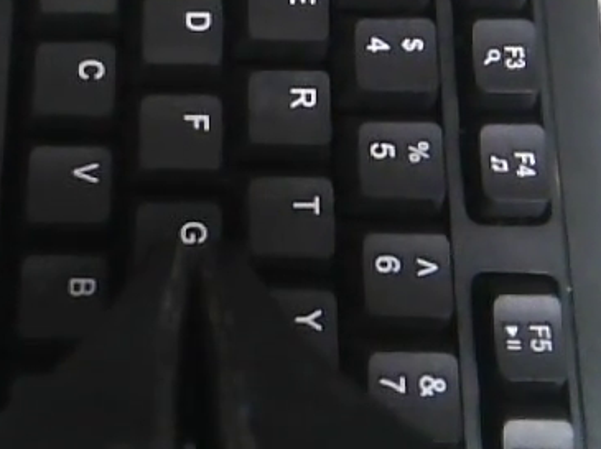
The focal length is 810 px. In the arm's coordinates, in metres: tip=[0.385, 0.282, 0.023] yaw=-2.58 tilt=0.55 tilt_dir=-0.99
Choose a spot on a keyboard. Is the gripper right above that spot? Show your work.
Keyboard: at (265, 2)
Spot straight below the gripper: (189, 337)
Error right in the picture: about 0.013 m
Error up in the picture: about 0.059 m
Picture right, in the arm's axes = (cos(yaw), sin(yaw)) = (cos(-2.58), sin(-2.58)) = (-0.846, -0.533)
Picture up, in the arm's axes = (-sin(yaw), cos(yaw)) = (0.533, -0.846)
Move = error right * picture right + error up * picture up = 0.013 * (-0.846, -0.533) + 0.059 * (0.533, -0.846) = (0.020, -0.057) m
Target = tip + move = (0.385, 0.282) + (0.020, -0.057) = (0.405, 0.225) m
Length of the move = sqrt(0.020^2 + (-0.057)^2) = 0.060 m
Lined up (within 0.02 m)? 0.060 >= 0.02, so no
